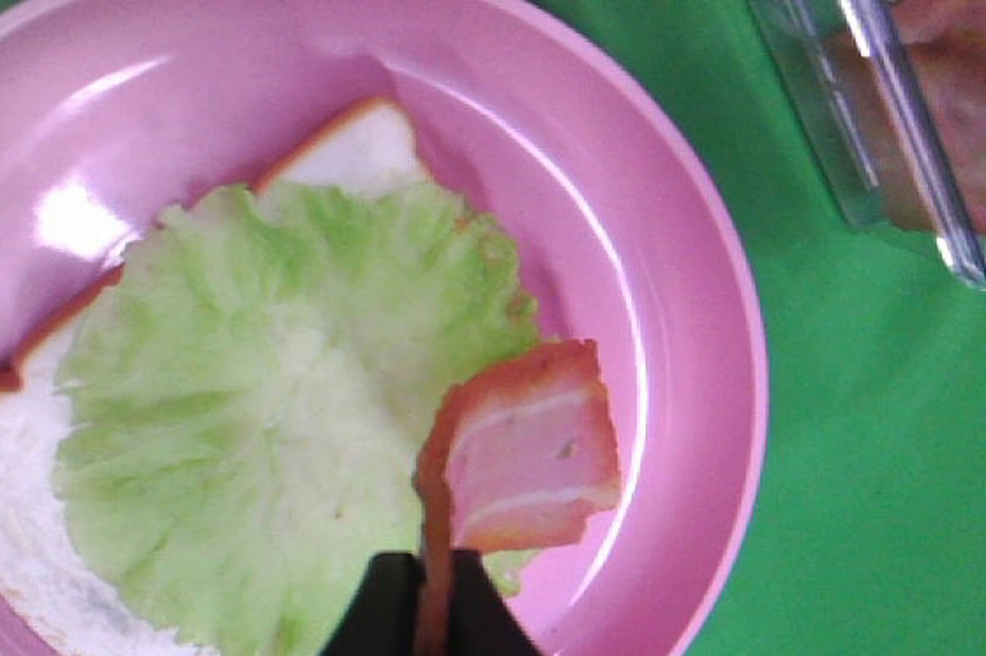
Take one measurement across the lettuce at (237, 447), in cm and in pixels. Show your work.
True size ≈ 11.1 cm
Opposite edges: (133, 608), (407, 187)
Size in pixels = √((407 − 133)² + (608 − 187)²) = 502 px
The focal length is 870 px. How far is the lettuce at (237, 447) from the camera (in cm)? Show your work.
Depth = focal length × true size ÷ size in pixels = 870 × 11.1 ÷ 502 = 19.2 cm
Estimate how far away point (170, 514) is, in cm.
19.0
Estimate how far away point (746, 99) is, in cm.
21.5
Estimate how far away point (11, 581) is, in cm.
19.3
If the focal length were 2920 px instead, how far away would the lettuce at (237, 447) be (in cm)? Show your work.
Depth = focal length × true size ÷ size in pixels = 2920 × 11.1 ÷ 502 = 64.6 cm
